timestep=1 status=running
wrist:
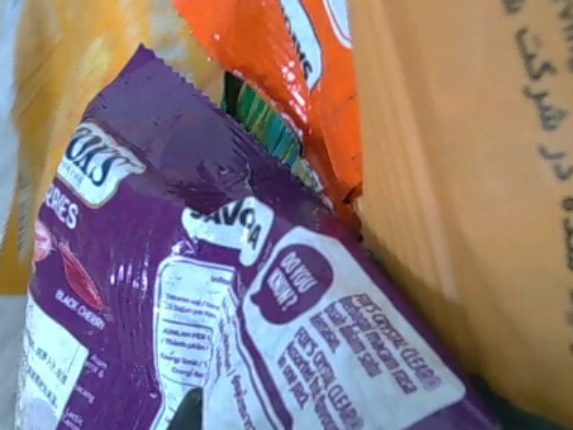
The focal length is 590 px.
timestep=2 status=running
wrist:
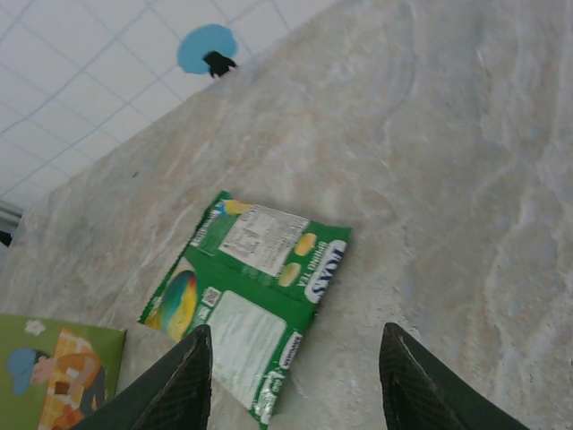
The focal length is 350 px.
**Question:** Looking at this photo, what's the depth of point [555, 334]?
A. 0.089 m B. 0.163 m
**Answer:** B. 0.163 m

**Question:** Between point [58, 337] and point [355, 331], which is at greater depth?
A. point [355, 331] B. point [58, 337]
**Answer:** B. point [58, 337]

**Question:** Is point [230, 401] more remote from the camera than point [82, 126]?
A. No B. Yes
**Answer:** A. No

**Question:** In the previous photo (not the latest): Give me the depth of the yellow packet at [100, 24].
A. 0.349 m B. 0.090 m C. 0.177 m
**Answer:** C. 0.177 m

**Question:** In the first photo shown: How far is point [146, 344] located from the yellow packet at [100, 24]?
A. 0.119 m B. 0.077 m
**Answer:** A. 0.119 m

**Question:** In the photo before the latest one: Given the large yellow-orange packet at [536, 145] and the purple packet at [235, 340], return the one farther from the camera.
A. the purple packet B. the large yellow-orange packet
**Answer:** A. the purple packet

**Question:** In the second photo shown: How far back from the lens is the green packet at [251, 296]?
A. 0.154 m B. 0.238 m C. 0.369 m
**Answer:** B. 0.238 m

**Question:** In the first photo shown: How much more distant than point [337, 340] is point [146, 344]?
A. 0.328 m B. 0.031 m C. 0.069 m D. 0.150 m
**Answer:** B. 0.031 m

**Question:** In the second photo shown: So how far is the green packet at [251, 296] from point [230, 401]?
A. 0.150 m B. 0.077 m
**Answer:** B. 0.077 m

